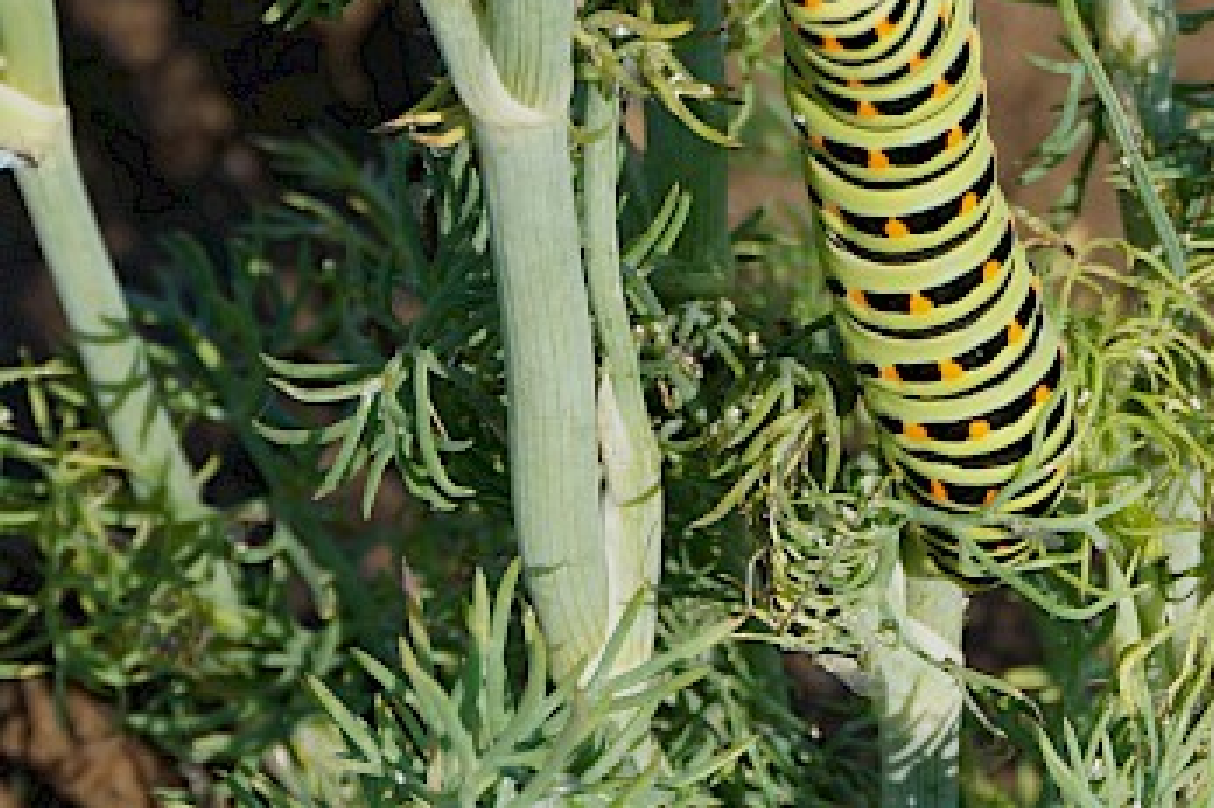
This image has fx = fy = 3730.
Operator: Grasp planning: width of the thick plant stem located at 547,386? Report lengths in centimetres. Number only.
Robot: 0.5
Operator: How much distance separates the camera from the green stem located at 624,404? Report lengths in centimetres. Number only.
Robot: 22.7
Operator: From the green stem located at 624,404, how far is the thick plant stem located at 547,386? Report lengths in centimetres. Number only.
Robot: 1.2
